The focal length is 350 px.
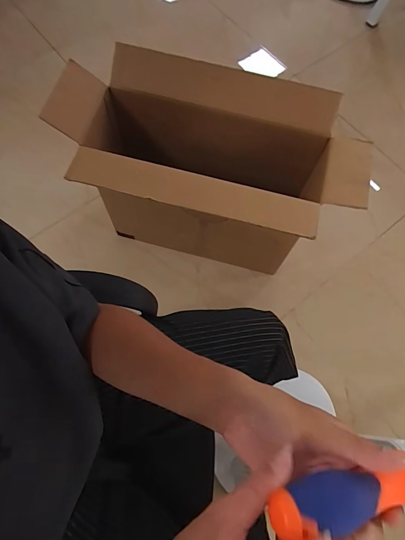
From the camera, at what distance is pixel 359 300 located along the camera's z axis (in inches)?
50.92

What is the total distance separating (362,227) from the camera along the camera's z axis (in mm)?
1348

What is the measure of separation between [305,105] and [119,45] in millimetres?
521

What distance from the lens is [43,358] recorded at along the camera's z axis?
0.338 metres

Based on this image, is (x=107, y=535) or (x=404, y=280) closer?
(x=107, y=535)

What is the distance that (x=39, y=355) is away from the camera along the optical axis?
33.3cm

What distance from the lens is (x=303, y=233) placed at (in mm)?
789

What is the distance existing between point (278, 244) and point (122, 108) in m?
0.593

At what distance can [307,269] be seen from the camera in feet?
4.331

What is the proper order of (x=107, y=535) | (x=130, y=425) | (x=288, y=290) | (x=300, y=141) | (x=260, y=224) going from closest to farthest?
(x=107, y=535) → (x=130, y=425) → (x=260, y=224) → (x=300, y=141) → (x=288, y=290)

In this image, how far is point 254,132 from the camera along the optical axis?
95.1 centimetres

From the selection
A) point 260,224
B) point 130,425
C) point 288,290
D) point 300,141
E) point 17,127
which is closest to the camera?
point 130,425

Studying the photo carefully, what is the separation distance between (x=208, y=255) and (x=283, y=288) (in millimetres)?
307

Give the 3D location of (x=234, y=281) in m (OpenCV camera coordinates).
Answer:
(0.120, 0.043, 1.321)

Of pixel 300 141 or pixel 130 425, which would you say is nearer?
pixel 130 425

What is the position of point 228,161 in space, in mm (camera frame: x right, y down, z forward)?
(77, -314, 1019)

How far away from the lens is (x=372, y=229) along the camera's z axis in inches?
53.58

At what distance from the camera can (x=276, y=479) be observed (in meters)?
0.209

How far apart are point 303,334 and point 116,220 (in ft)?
2.556

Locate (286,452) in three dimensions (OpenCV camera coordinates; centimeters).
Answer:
(5.1, 11.2, 21.5)

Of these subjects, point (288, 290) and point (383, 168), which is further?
point (383, 168)

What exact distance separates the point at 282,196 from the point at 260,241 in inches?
11.54

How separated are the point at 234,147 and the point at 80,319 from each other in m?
0.764
